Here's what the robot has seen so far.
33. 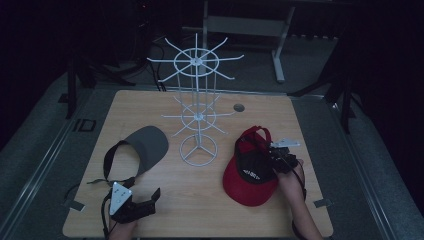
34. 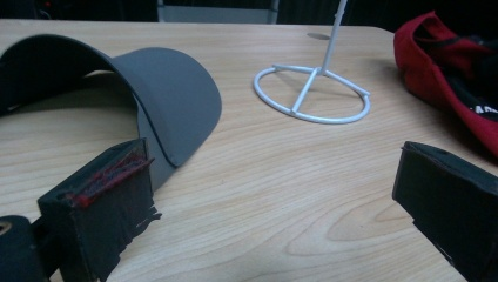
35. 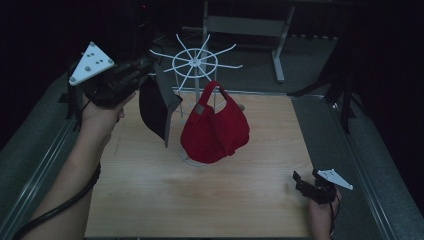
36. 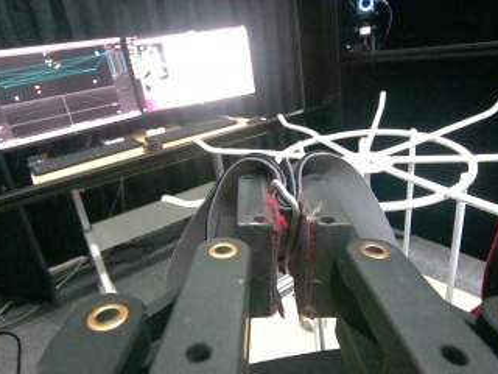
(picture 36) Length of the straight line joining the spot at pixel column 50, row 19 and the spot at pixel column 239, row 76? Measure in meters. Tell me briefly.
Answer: About 0.991 m.
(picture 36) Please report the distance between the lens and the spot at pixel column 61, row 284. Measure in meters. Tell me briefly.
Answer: 1.864 m or so.
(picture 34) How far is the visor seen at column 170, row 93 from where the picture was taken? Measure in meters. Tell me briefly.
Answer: Roughly 0.212 m.
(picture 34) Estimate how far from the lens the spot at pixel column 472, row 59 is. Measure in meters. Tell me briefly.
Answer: Approximately 0.311 m.
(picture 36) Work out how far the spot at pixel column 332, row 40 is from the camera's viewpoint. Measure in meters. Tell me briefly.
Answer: Estimated at 1.444 m.
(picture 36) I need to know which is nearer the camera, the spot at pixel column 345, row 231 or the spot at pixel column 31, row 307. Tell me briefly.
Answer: Closer: the spot at pixel column 345, row 231
